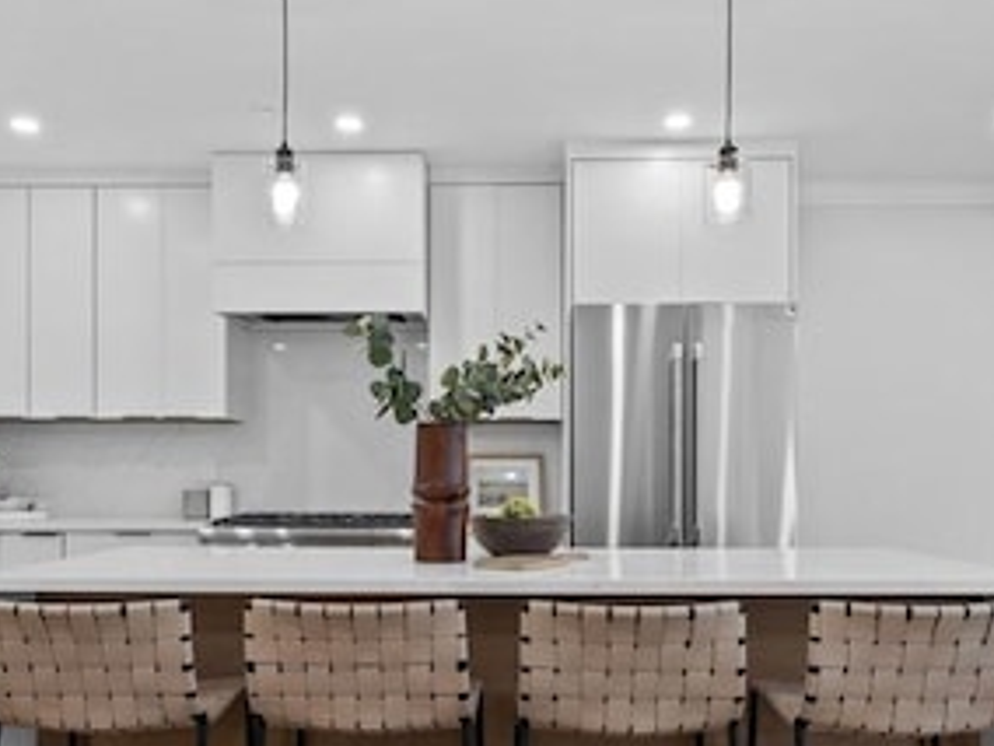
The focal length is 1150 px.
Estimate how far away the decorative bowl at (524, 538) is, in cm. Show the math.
Opposite edges: (472, 535), (566, 535)
Physical size ≈ 23.3 cm
Size in the image = 566 - 472 = 94 px
Distance from the camera = focal length · physical size / size in the image = 1150 · 23.3 / 94 = 285.1 cm
